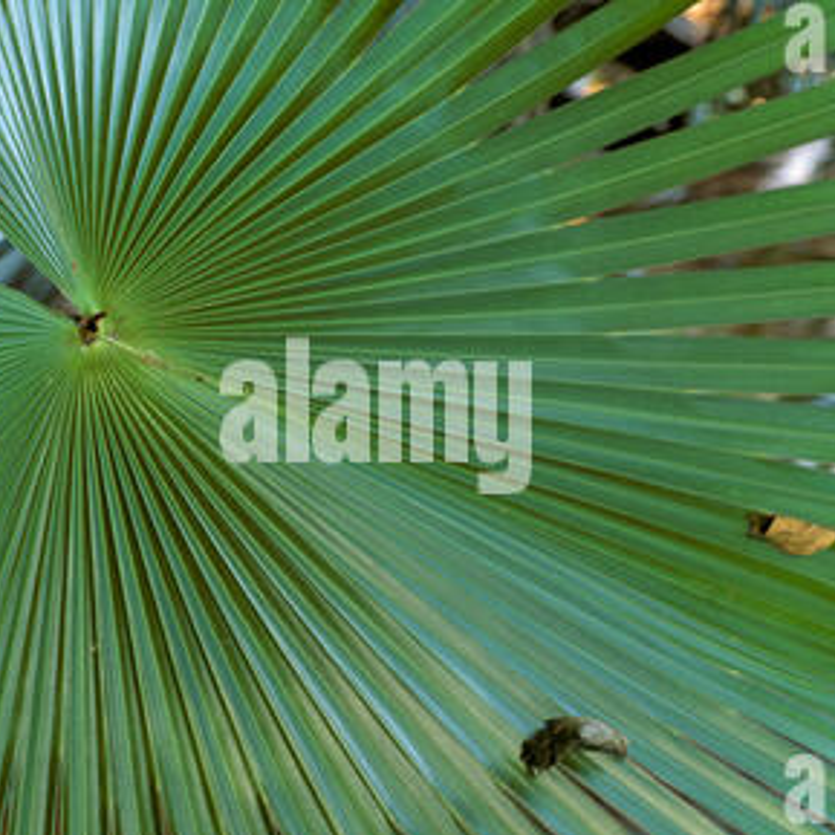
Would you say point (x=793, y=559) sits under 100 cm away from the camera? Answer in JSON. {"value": true}
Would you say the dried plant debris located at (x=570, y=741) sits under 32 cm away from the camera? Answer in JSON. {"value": false}
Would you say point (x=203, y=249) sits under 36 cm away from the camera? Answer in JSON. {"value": false}
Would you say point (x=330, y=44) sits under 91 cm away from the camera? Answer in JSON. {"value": true}
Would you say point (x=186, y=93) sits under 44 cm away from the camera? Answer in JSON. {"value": false}
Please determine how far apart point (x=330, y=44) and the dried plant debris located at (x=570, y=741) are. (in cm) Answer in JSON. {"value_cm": 41.0}
